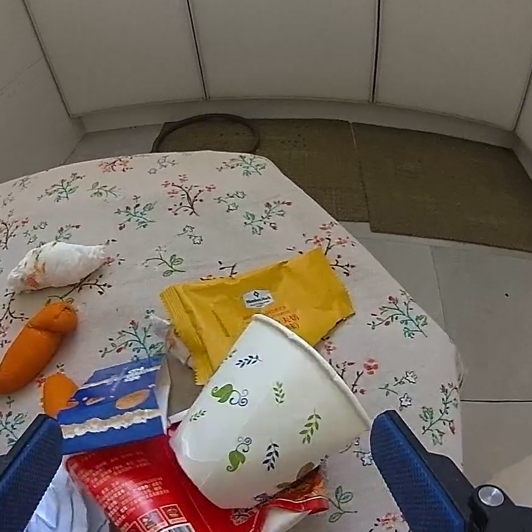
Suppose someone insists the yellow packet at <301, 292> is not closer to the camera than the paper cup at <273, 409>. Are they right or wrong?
Right
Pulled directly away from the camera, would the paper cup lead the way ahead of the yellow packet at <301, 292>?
No
